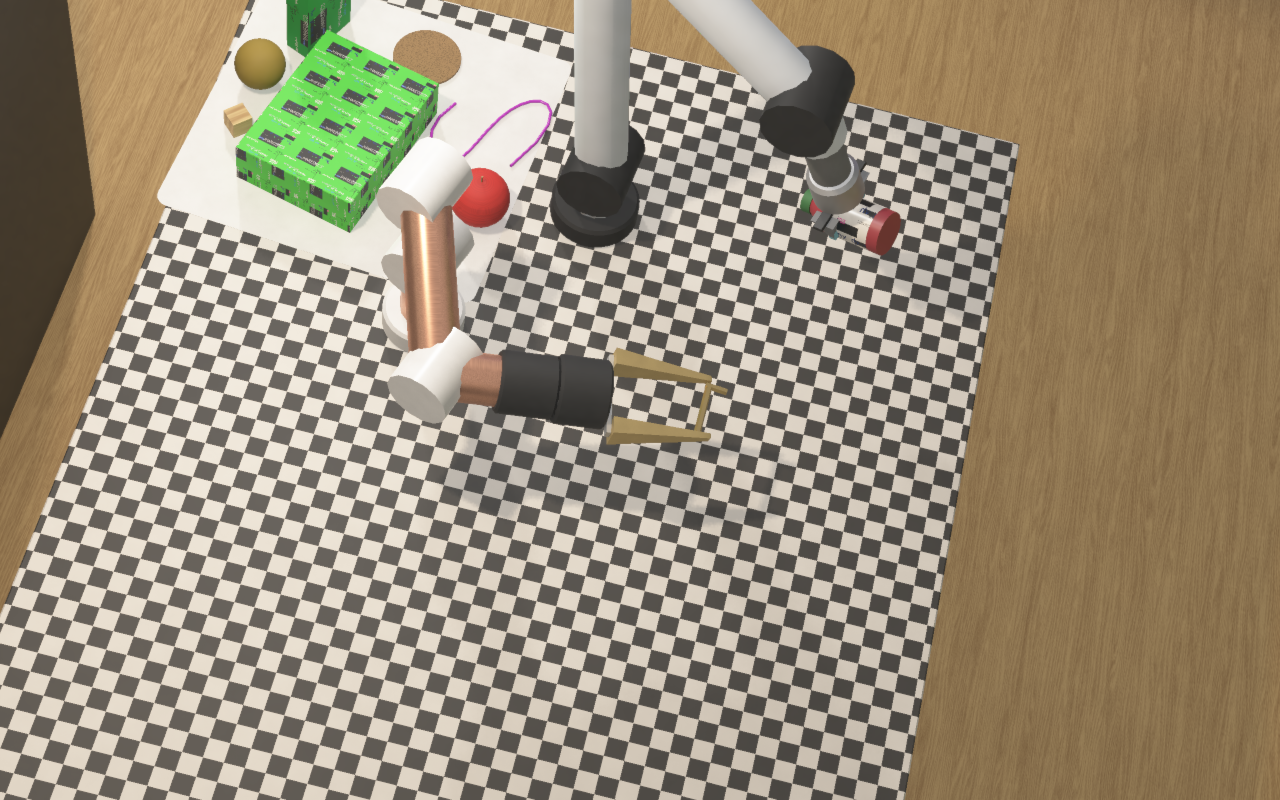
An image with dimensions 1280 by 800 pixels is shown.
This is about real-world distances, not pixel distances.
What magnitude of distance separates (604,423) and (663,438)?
7.2cm

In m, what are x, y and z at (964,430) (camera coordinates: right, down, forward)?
(0.406, 0.038, 3.066)

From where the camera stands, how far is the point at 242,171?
3.12 meters

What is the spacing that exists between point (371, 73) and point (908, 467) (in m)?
0.86

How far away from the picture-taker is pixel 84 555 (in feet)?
9.32

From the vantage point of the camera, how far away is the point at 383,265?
2915mm

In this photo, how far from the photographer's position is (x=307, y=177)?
307.0cm

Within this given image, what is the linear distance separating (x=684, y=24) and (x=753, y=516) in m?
1.58

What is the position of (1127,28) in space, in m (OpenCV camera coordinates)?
(0.883, -0.673, 4.440)

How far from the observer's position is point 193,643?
9.187 feet

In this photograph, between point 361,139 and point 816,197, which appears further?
point 361,139

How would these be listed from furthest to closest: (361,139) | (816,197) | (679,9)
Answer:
(361,139) → (816,197) → (679,9)

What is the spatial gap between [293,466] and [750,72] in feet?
2.38

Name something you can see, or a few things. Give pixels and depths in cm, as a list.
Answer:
- hex key (705, 401): 285.5 cm
- ball (260, 64): 315.8 cm

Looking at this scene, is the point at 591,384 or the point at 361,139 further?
the point at 361,139

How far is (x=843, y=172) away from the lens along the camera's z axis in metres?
2.88

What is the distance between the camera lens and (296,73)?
3.15m

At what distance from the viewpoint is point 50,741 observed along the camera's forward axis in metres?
2.72
